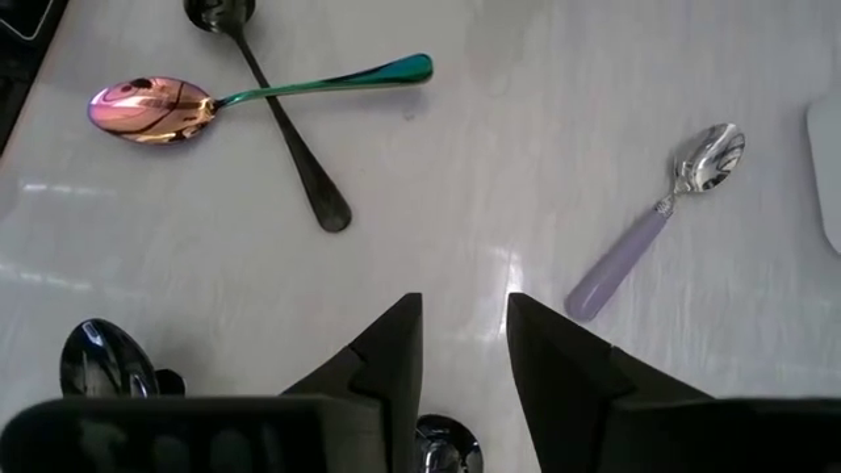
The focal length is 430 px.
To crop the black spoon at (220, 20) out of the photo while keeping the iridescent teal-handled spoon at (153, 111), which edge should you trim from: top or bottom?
Top.
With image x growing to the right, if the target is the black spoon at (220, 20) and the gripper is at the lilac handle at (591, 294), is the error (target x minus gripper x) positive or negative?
Negative.
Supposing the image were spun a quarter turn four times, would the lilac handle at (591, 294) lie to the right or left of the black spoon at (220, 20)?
Right.
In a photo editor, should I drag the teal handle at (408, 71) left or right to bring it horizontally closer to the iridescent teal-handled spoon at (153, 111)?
Left.
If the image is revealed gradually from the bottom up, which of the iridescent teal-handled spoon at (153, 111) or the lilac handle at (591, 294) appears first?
The lilac handle.
